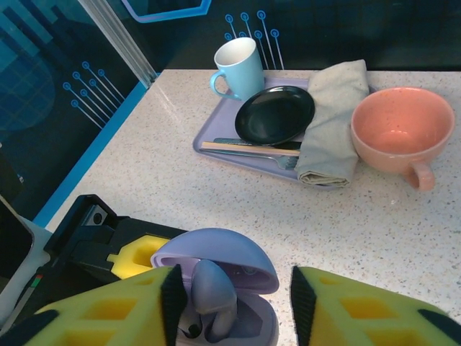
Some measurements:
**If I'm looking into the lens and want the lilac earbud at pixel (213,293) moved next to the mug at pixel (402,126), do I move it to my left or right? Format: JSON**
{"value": "left"}

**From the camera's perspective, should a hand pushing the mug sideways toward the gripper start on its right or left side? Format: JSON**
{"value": "right"}

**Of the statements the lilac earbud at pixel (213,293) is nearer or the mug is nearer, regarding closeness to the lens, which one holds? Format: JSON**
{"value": "the lilac earbud is nearer"}

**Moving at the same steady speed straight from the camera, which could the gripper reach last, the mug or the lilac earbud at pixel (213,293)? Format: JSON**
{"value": "the mug"}

